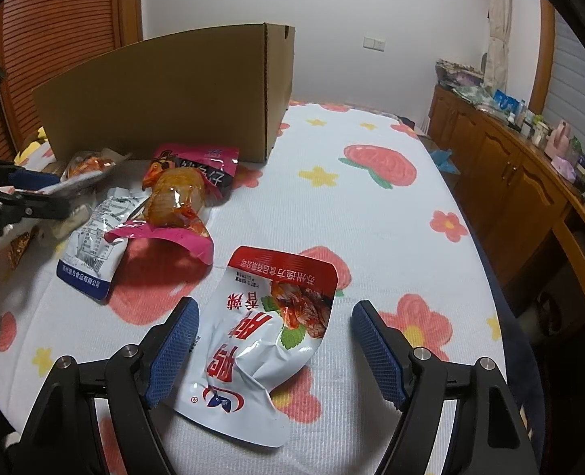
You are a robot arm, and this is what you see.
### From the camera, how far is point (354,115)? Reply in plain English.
It's about 12.9 inches away.

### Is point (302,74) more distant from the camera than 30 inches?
yes

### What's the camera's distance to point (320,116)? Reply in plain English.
12.2 inches or so.

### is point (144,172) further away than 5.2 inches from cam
yes

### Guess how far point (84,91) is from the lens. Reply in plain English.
5.8 inches, roughly.

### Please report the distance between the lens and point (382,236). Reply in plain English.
6.4 inches.

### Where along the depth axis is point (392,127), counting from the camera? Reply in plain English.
About 12.3 inches from the camera.

